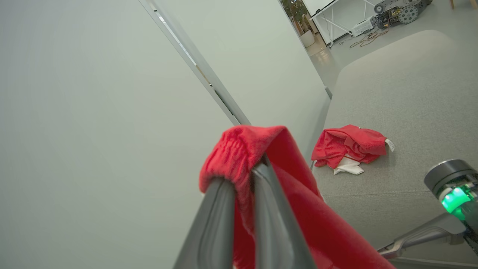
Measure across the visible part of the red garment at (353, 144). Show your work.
Actual size ≈ 19.9 cm
Endpoints: (313, 151), (384, 139)
Apparent size = √((384 − 313)² + (151 − 139)²) = 72 px
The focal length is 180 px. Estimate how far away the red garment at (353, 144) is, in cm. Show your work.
Distance = focal length × actual size ÷ apparent size = 180 × 19.9 ÷ 72 = 49.7 cm
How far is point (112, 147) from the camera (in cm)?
44.1
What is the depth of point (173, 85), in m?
0.60
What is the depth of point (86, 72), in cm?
43.3
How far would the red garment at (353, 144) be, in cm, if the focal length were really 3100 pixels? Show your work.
Distance = focal length × actual size ÷ apparent size = 3100 × 19.9 ÷ 72 = 856.8 cm
